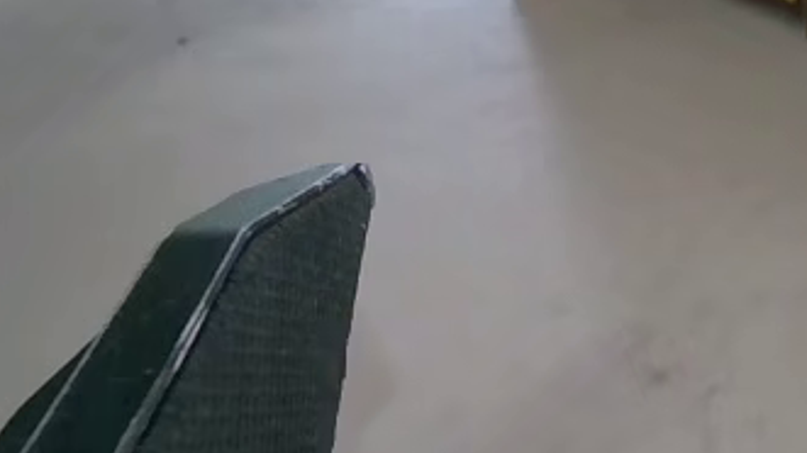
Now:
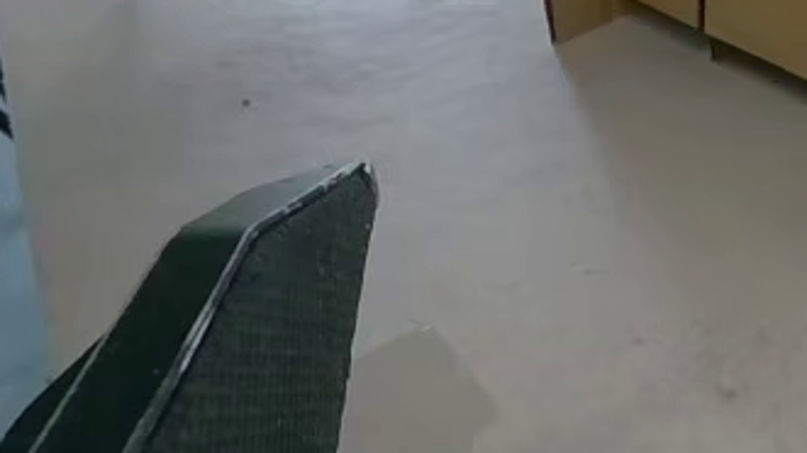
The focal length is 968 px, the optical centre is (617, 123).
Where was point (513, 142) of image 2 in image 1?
[456, 79]
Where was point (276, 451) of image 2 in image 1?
on the gripper
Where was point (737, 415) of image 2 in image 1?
[663, 398]
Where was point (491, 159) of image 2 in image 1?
[430, 100]
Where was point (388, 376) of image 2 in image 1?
hidden
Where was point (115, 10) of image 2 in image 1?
out of view
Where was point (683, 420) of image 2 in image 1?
[602, 404]
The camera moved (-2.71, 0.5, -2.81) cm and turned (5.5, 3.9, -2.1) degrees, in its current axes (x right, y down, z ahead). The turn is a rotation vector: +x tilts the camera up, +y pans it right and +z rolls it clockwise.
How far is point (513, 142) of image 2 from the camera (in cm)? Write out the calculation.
In image 1: (456, 79)
Lens distortion: small
Corrected for the turn = (456, 79) rotated by (-5.5, -3.9, 2.1) degrees = (387, 165)
Parallax in x = 387 − 513 = -126 px
Pixels from centre = 387 − 617 = -230 px
Depth = (focal length × move right − pixels from centre × move ahead) ÷ parallax = (968 × (-2.71) − (-230) × (-2.81)) ÷ (-126) = (-2623.28 − 646.3) ÷ (-126) = -3269.58 ÷ (-126) = 25.9 cm
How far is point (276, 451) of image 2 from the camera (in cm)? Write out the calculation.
In image 1: it moves with the camera, so can't triangulate
Depth by eye ≈ 7.4 cm
